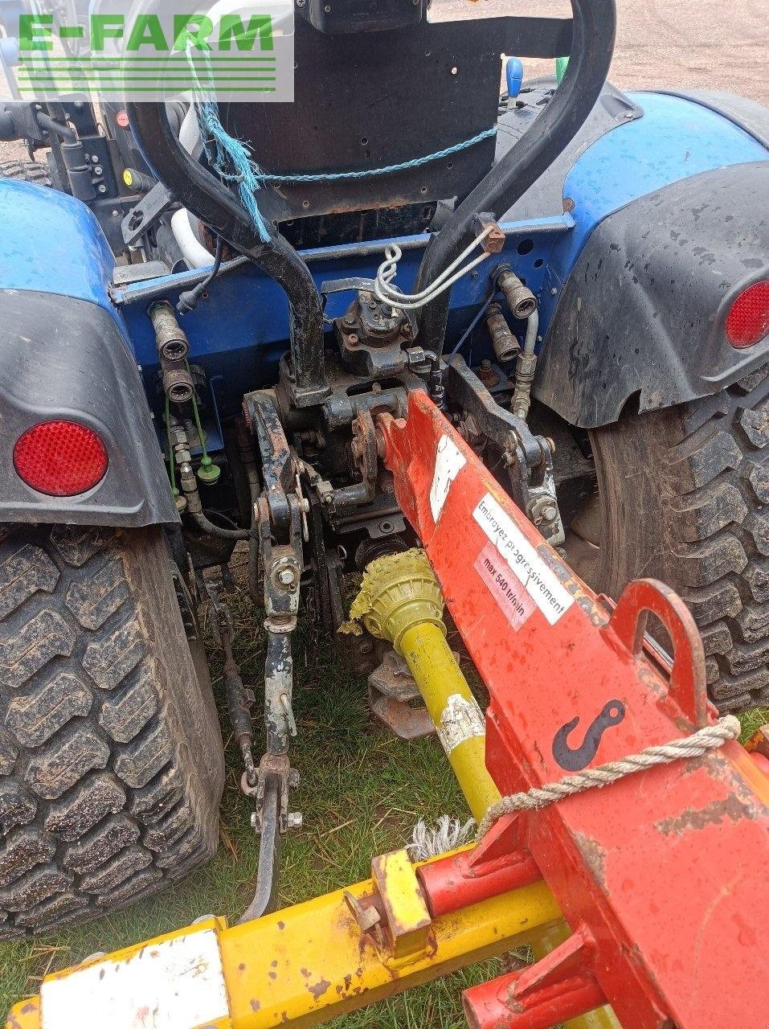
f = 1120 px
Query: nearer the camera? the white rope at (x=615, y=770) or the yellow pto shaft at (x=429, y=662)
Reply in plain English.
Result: That's the white rope.
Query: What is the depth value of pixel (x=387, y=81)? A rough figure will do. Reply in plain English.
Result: I'd estimate 1.4 m.
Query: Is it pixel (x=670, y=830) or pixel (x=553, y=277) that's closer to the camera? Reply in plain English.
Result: The nearer one is pixel (x=670, y=830).
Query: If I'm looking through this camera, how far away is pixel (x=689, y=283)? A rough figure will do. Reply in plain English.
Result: I'd say 1.3 m.
